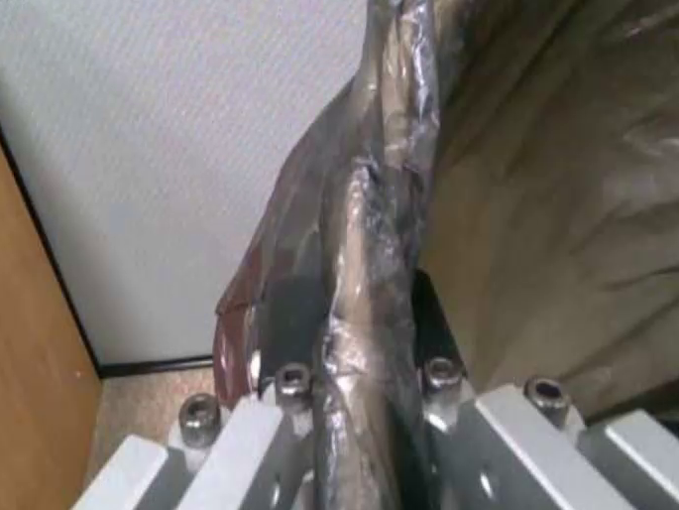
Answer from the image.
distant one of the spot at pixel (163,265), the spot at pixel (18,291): The spot at pixel (163,265).
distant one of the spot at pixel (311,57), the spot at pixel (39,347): The spot at pixel (39,347).
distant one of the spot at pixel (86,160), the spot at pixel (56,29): The spot at pixel (86,160).
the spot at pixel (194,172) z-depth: 0.423 m.
